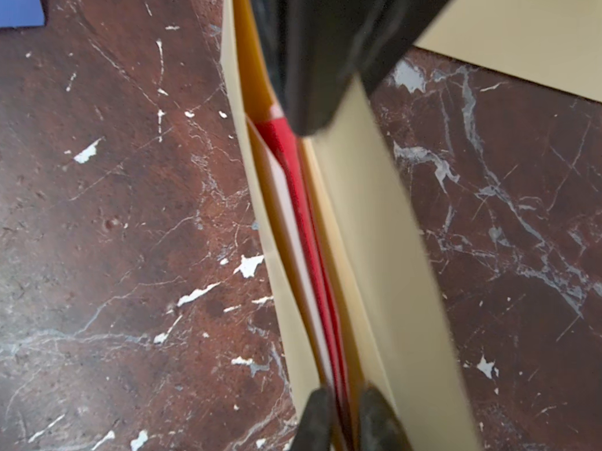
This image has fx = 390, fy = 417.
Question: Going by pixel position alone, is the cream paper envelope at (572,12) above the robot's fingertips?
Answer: Yes.

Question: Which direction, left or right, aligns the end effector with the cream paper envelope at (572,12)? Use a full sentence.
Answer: In this image, the cream paper envelope at (572,12) sits on the gripper's right.

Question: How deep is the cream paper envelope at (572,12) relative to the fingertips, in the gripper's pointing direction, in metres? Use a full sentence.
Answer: Along where the gripper points, the separation between its tips and the cream paper envelope at (572,12) is 0.20 metres.

